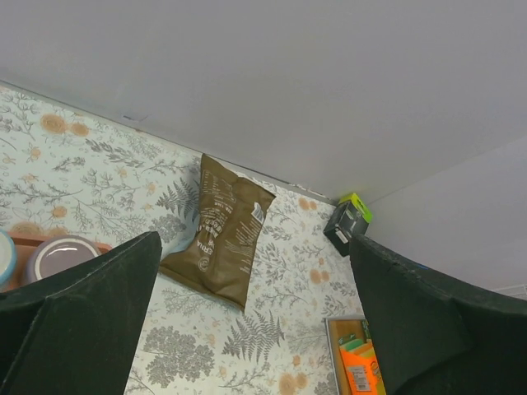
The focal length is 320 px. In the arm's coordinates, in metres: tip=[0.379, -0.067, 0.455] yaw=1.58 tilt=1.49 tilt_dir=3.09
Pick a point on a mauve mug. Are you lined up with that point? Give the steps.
Mauve mug: pixel (57, 257)
Going straight down, the gripper lands at: (53, 351)
Error right in the image ≈ -0.045 m
Error up in the image ≈ 0.088 m
Image right, in the arm's axes = (cos(yaw), sin(yaw)) = (cos(1.58), sin(1.58)) = (-0.009, 1.000)
Image up, in the arm's axes = (-sin(yaw), cos(yaw)) = (-1.000, -0.009)
Move = error right × image right + error up × image up = -0.045 × (-0.009, 1.000) + 0.088 × (-1.000, -0.009) = (-0.088, -0.046) m
Target = tip + move = (0.379, -0.067) + (-0.088, -0.046) = (0.291, -0.113) m
Distance to move = √((-0.088)² + (-0.046)²) = 0.099 m
Lined up (within 0.02 m)? 0.099 ≥ 0.02, so no
